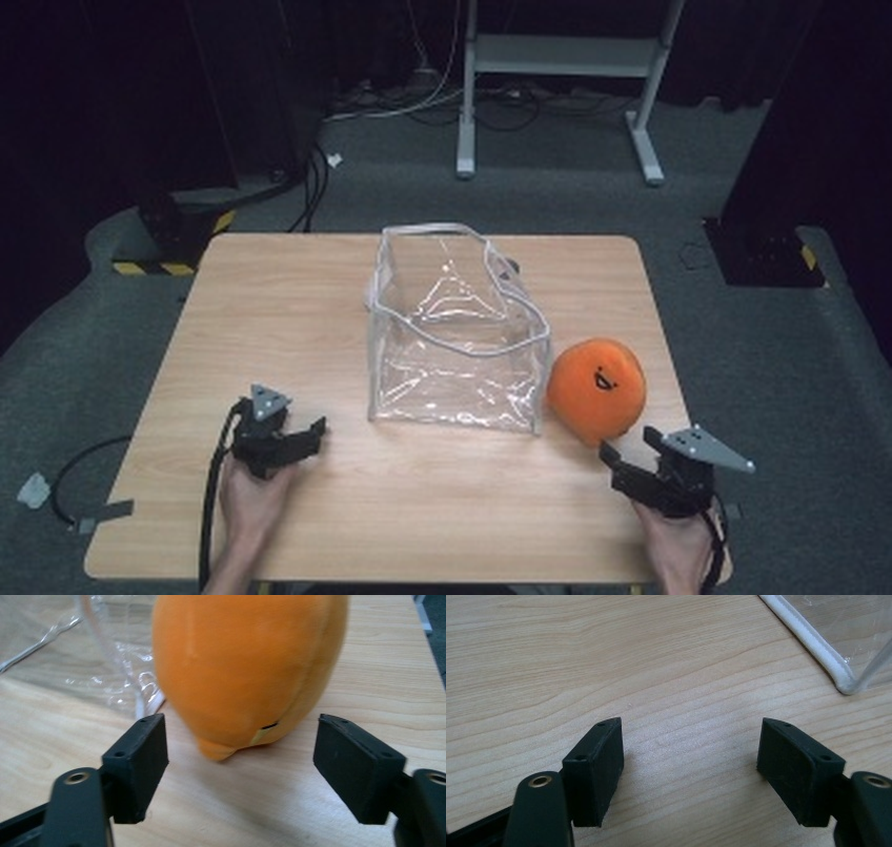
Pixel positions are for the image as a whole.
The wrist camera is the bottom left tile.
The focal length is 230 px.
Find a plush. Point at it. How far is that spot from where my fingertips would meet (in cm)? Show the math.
Where the fingertips would meet: pixel (240, 734), depth ≈ 11.2 cm
Plush: pixel (247, 669), depth ≈ 9.4 cm
Forward = object depth - fingertip depth = 9.4 - 11.2 = -1.8 cm
Right of the fingertips ≈ 0.1 cm
Down from the fingertips ≈ -2.8 cm
Distance = √(forward² + right² + down²) = √((-1.8)² + 0.1² + (-2.8)²) = 3.3 cm
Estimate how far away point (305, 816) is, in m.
0.13
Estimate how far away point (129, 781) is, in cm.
6.8
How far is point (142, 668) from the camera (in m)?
0.25
